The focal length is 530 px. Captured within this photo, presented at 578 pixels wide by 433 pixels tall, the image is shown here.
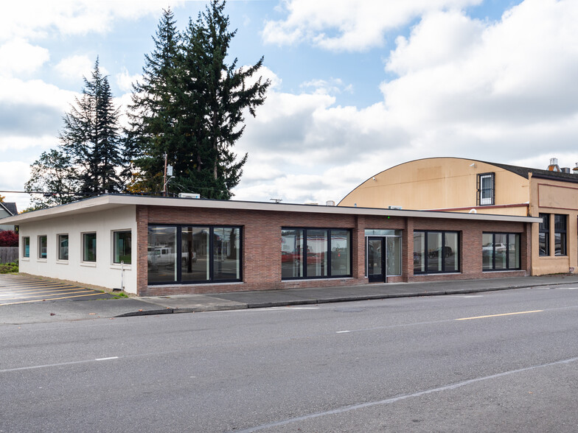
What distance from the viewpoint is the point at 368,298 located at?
61.9 ft

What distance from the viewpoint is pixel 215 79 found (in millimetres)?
38048

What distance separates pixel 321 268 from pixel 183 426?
17834 mm

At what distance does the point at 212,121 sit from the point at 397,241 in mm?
19514

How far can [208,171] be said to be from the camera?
37725 millimetres

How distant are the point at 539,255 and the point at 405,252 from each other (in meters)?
11.4

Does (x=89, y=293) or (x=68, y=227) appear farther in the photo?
(x=68, y=227)

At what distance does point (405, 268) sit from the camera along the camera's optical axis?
25411 mm

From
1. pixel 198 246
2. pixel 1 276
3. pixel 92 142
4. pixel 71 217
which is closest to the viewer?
pixel 198 246

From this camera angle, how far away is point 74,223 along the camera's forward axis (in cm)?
2342

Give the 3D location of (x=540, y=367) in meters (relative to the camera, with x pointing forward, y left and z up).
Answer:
(7.77, -3.67, -2.22)

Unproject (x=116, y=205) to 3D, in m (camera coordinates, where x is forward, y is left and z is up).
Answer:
(19.13, 6.32, 0.39)

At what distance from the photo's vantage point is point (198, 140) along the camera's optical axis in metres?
38.9

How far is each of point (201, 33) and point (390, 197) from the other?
1879 centimetres

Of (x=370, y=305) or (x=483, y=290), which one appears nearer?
(x=370, y=305)

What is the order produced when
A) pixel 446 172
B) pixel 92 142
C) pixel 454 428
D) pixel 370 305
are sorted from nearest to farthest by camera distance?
pixel 454 428, pixel 370 305, pixel 446 172, pixel 92 142

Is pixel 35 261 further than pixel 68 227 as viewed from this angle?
Yes

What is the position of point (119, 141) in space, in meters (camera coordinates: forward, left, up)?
(51.43, 16.69, 7.45)

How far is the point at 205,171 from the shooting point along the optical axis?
37.6m

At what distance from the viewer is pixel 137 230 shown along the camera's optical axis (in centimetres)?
1787

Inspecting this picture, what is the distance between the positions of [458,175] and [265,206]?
19274 millimetres

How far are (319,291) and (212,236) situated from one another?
4568mm

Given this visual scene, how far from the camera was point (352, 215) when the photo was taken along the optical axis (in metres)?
23.7
